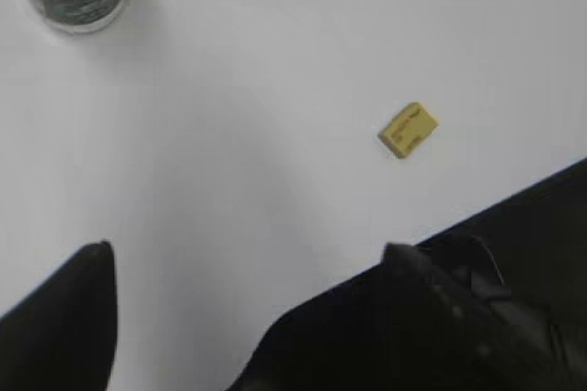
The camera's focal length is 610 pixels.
The eraser measures 2 cm across.
The overall length of the eraser works out to 3 cm.
The camera sees the eraser at a depth of 39 cm.
